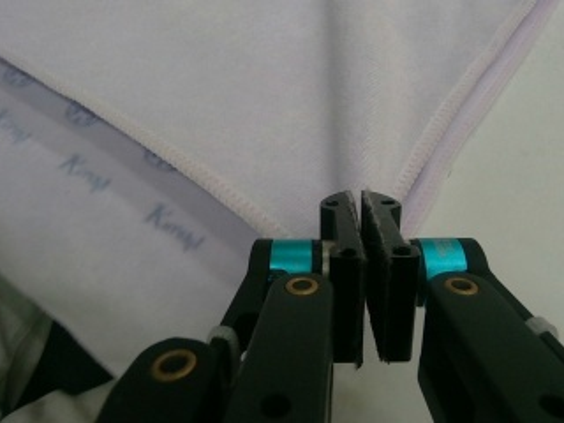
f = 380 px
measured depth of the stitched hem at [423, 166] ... 134 mm.
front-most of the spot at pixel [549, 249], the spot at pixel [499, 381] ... The spot at pixel [499, 381].
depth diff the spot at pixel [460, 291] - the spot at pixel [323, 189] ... -71 mm.
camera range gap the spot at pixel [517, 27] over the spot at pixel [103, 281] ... 50 mm.
